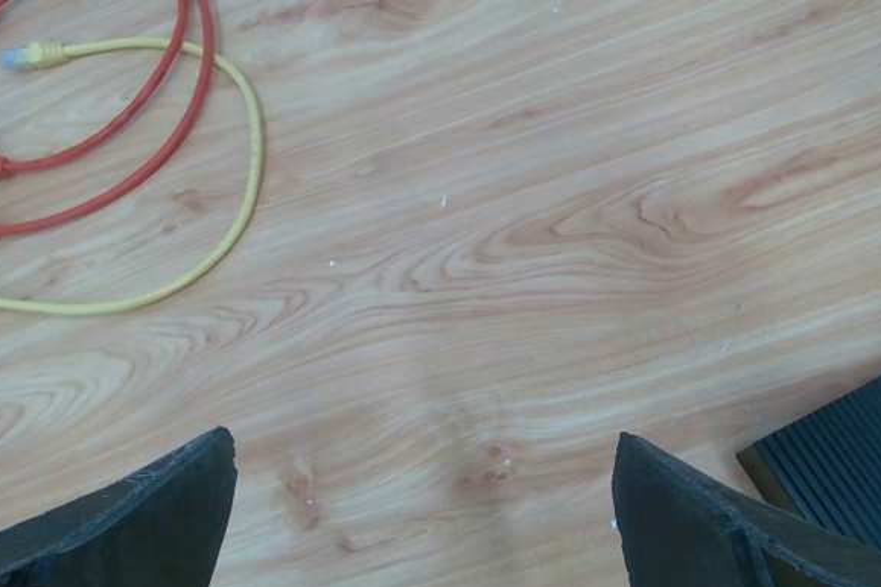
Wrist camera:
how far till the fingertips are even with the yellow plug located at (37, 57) about 33.4 centimetres
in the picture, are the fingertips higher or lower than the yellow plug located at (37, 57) lower
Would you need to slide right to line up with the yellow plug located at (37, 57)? no
